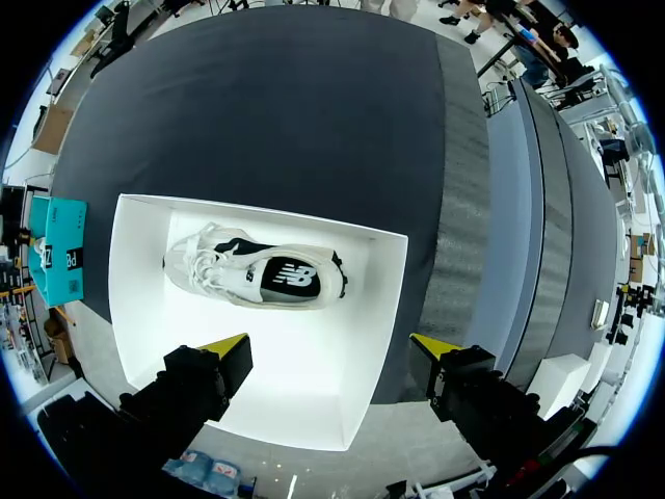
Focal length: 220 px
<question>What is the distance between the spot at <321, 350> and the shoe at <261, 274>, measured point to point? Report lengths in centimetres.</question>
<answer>19.1 cm.</answer>
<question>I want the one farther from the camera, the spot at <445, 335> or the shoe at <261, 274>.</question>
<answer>The spot at <445, 335>.</answer>
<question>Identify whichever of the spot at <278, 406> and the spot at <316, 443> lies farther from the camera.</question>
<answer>The spot at <278, 406>.</answer>
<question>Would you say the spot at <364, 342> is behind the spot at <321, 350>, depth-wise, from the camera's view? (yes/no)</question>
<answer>No.</answer>
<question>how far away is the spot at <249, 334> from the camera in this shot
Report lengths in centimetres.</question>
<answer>34.3 cm.</answer>
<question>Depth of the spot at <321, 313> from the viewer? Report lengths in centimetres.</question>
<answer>34.8 cm.</answer>
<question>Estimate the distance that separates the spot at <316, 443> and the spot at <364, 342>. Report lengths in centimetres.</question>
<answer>17.5 cm.</answer>
